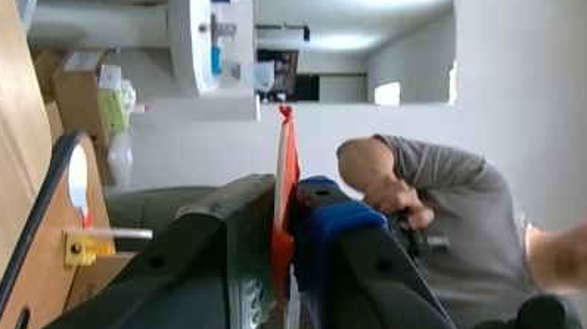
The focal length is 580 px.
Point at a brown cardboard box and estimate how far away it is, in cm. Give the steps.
Location: (92, 278)
Edge pixels: (70, 291), (130, 254)
Apparent span = √((130 − 70)² + (291 − 254)²) = 70 px
Physical span ≈ 7.3 cm
Depth = focal length × physical span ÷ apparent span = 580 × 7.3 ÷ 70 = 60.5 cm
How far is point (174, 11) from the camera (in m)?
2.044
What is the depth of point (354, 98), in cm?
269.1
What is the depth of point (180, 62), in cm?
210.0
